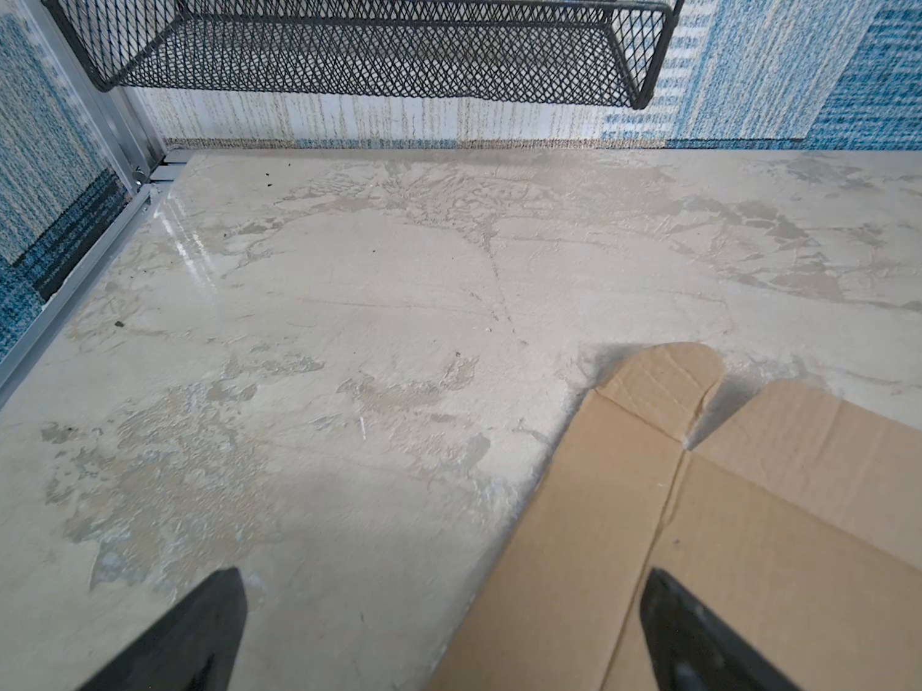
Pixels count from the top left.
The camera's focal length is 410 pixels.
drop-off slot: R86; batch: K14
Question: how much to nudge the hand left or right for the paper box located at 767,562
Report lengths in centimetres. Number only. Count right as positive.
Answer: 13.2

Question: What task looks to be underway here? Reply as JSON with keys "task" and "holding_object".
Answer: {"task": "unclear, possibly handling or approaching the flattened cardboard", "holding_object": false}

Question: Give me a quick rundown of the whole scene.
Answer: A pale, marbled surface with worn-looking patches fills most of the view, with a piece of brown cardboard at the lower right. A black mesh basket hangs at the top in front of a blue and cream patterned backdrop, and a metal frame runs along the left. Two dark, blurry gripper fingers show at the bottom edge.

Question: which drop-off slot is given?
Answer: The drop-off slot is R86.

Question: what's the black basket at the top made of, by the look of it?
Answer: It looks like black-coated metal mesh.

